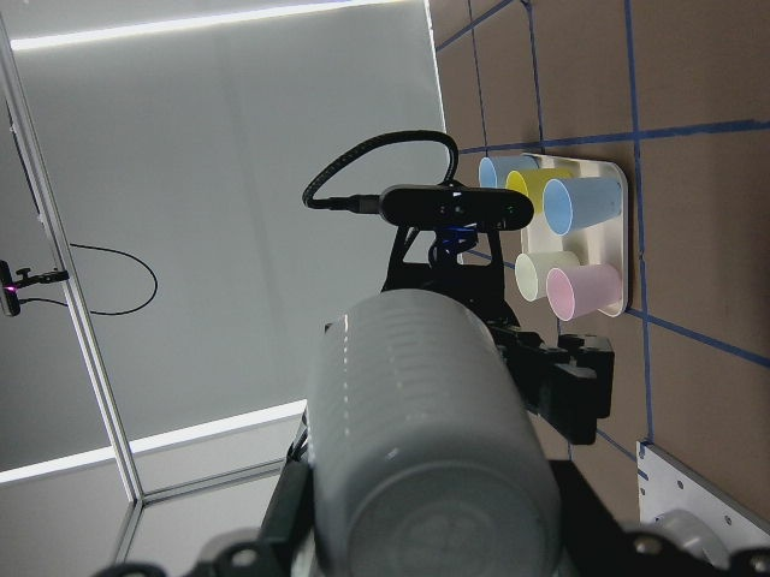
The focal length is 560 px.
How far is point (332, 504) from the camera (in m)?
0.124
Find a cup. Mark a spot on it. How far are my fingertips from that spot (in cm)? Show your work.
Where the fingertips would meet: at (428, 489), depth ≈ 16.0 cm
Cup: at (575, 203), depth ≈ 71.2 cm
Forward = object depth - fingertip depth = 71.2 - 16.0 = 55.2 cm
Right of the fingertips ≈ 22.8 cm
Down from the fingertips ≈ -16.6 cm
Straight-line distance = √(forward² + right² + down²) = √(55.2² + 22.8² + (-16.6)²) = 62.0 cm
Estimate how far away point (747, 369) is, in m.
0.592
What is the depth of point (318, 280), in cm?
201.5
